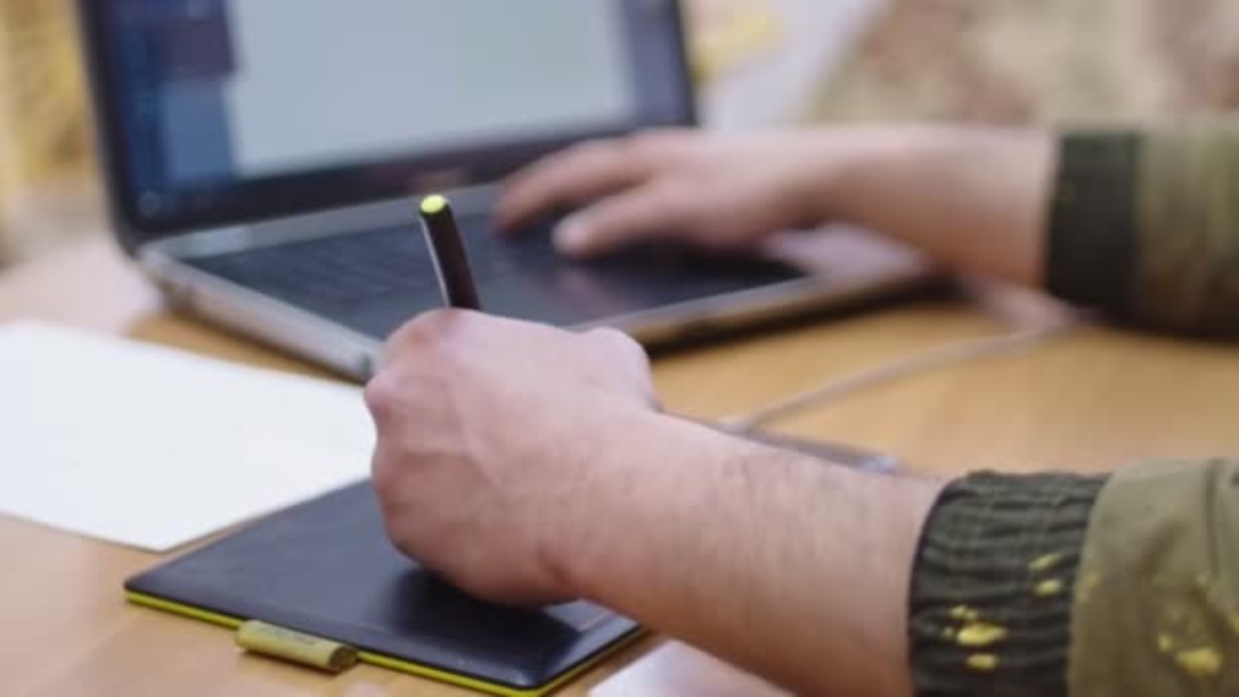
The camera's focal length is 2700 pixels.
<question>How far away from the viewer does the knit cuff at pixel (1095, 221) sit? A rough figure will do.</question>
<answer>It's about 139 cm away.</answer>
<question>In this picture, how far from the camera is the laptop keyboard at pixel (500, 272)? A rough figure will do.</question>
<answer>That's 140 cm.</answer>
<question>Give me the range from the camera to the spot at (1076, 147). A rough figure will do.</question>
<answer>Roughly 141 cm.</answer>
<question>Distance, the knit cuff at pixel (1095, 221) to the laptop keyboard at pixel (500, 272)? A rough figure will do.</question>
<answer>I'd say 31 cm.</answer>
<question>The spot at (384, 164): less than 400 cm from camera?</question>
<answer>yes</answer>
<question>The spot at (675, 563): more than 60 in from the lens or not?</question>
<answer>no</answer>
